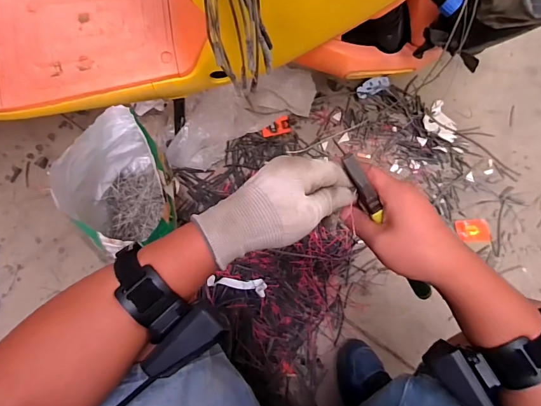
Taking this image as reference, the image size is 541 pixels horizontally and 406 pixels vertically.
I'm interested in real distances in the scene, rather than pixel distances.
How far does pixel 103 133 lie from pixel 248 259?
15.84 inches

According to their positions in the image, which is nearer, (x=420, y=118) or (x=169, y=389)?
(x=169, y=389)

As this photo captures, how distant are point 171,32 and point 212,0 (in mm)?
286

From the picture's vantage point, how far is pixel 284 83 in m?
0.93

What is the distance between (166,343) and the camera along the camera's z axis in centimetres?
30.3

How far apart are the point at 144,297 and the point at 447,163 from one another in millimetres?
859

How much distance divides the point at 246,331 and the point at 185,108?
1.711ft

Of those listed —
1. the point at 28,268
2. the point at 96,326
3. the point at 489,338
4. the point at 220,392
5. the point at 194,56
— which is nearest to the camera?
the point at 96,326

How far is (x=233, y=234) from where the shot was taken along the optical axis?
313 mm

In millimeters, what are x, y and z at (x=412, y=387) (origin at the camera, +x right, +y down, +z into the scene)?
(167, 217, 452)

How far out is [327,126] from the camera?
0.96 meters

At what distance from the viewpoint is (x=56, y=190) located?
0.62 metres

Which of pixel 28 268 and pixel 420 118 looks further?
pixel 420 118

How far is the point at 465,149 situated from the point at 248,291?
0.64 m

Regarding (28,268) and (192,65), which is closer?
(192,65)

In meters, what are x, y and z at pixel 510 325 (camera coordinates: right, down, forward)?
(0.198, 0.101, 0.319)

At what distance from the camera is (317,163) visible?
1.108 feet

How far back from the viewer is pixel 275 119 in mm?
946

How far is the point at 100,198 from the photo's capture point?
0.81 meters

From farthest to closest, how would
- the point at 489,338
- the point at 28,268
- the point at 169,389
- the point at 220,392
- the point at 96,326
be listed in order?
the point at 28,268 → the point at 220,392 → the point at 169,389 → the point at 489,338 → the point at 96,326

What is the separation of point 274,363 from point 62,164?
563mm

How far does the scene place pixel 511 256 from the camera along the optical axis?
0.90 meters

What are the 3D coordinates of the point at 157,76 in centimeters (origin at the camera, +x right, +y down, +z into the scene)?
(-21.4, -23.9, 70.0)
